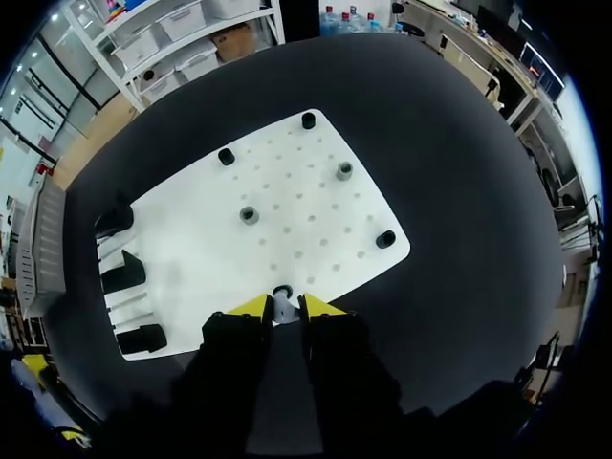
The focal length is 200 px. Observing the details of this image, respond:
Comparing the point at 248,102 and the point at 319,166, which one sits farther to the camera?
the point at 248,102

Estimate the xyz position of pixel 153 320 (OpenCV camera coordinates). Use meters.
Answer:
(-0.125, 0.087, 0.132)

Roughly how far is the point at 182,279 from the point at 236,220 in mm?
67

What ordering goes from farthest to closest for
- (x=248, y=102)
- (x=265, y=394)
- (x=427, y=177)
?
(x=248, y=102)
(x=427, y=177)
(x=265, y=394)

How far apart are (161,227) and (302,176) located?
0.133 m

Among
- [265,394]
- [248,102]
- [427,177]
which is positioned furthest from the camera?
[248,102]

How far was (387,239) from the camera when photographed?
0.428ft

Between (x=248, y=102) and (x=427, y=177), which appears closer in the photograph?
(x=427, y=177)

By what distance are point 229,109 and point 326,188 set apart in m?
0.145

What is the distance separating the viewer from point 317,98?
0.606ft

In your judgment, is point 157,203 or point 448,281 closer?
point 448,281

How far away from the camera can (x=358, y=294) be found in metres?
0.134

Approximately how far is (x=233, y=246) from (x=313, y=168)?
0.086 metres

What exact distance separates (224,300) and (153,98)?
1546mm

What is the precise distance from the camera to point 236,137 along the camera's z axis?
178 mm

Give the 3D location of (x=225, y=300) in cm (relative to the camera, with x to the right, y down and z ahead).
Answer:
(-5.0, 5.7, 13.5)

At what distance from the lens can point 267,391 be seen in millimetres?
117

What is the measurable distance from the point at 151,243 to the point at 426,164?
26.5cm

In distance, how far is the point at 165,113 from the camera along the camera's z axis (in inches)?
8.19

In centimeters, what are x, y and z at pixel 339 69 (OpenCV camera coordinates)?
(6.0, -19.9, 20.1)

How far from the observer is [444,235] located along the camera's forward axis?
0.138m

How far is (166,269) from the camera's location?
14.4 cm

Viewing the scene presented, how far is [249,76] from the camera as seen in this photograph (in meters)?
0.209
